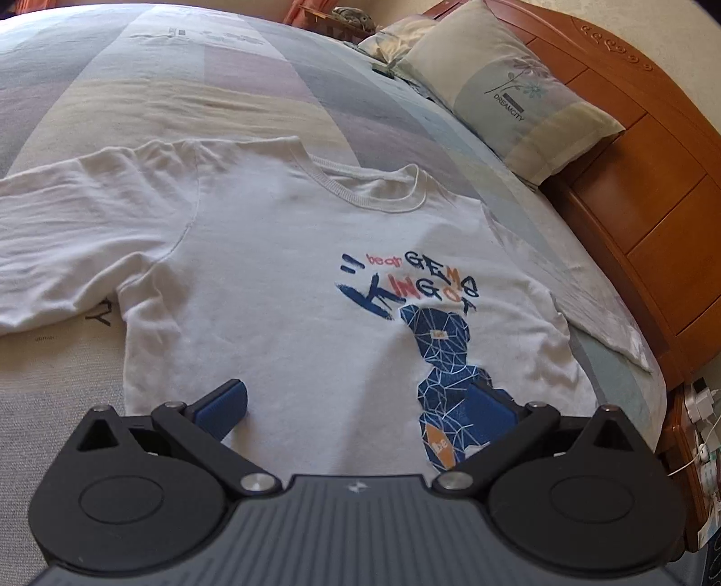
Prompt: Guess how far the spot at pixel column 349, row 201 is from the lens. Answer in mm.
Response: 299 millimetres

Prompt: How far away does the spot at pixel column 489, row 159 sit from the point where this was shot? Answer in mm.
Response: 721 millimetres

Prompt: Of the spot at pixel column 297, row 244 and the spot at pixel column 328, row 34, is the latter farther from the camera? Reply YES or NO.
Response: YES

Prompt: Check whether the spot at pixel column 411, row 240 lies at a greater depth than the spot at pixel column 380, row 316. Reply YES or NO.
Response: YES

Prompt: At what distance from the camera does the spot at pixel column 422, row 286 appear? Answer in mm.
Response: 267 millimetres

